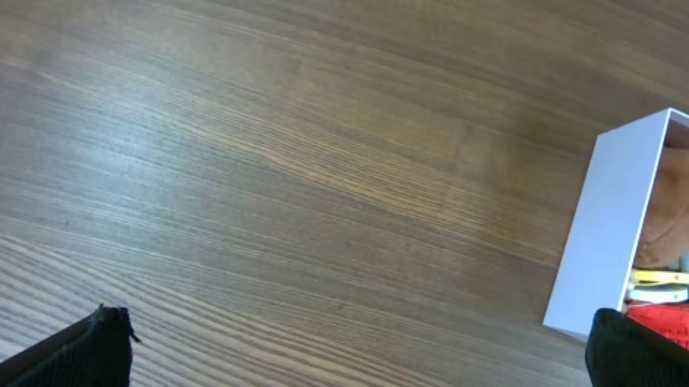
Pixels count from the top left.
Operator: Are my fingertips within 52 cm of the brown plush at [682, 201]? Format: JSON
Robot: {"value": true}
